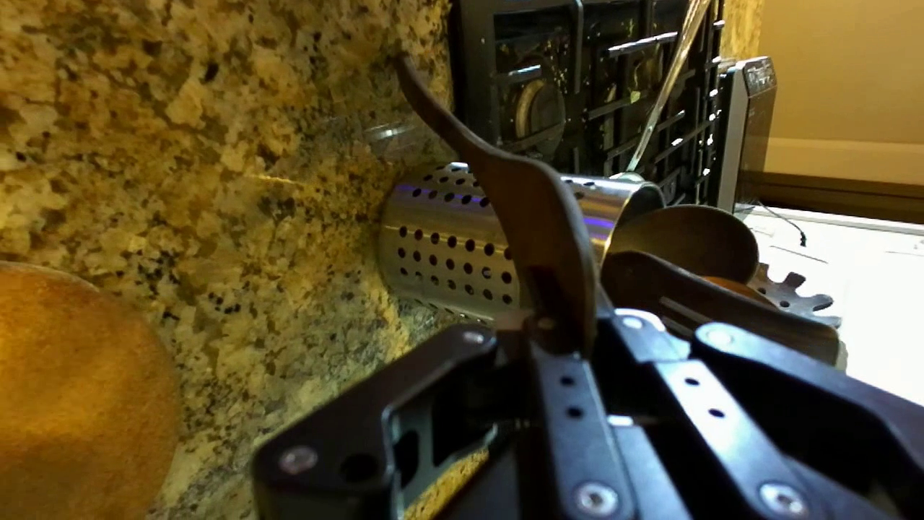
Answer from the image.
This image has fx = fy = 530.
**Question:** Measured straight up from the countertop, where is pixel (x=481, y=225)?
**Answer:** 9.3 cm

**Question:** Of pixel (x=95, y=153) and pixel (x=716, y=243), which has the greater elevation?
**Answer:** pixel (x=716, y=243)

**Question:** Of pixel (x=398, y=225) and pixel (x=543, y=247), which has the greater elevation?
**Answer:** pixel (x=543, y=247)

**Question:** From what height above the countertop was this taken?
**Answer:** 29.3 cm

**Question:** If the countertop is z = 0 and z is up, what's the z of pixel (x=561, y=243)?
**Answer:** 22.5 cm

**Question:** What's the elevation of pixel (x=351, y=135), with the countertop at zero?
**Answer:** 0.0 cm

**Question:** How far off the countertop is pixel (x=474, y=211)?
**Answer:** 8.3 cm

